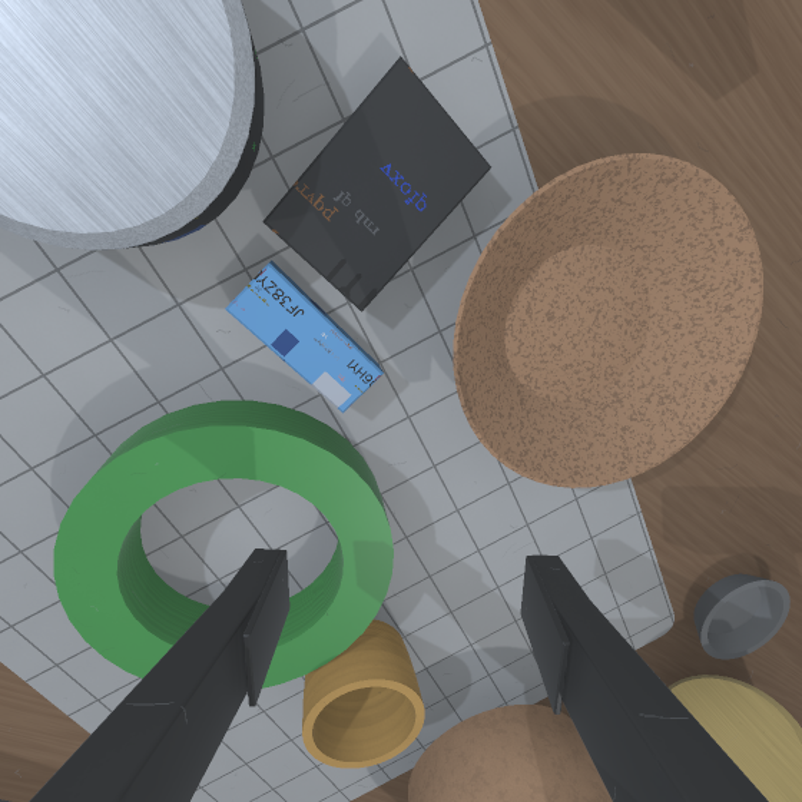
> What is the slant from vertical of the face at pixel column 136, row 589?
0 deg
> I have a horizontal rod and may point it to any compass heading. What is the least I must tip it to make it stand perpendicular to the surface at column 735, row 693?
0 deg
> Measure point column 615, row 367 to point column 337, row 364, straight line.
11.0 cm
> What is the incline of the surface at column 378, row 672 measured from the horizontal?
89 deg
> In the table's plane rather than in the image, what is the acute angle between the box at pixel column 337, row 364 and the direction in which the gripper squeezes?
46 deg
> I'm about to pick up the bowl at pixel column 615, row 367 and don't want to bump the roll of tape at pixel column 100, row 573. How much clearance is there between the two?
4.1 cm
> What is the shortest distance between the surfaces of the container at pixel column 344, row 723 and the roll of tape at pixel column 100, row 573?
0.5 cm
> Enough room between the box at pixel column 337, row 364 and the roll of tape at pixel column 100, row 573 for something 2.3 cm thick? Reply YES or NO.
NO
